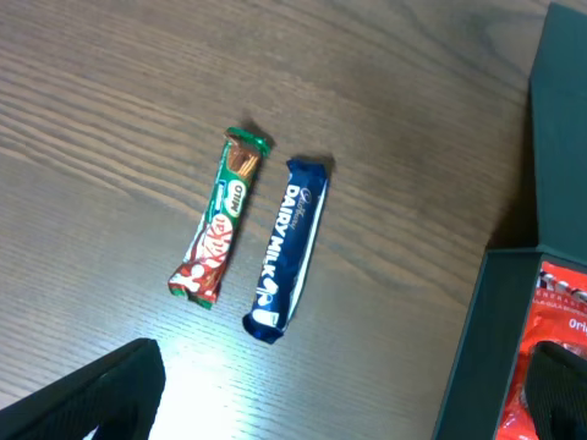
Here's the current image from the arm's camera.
<question>If one arm comes in from the left edge of the photo and another from the right, which arm is farther from the red-green Milo KitKat bar, right or left?</question>
<answer>right</answer>
<question>Which side of the frame should the arm head for if it wants to touch the red-green Milo KitKat bar: right or left?</question>
<answer>left</answer>
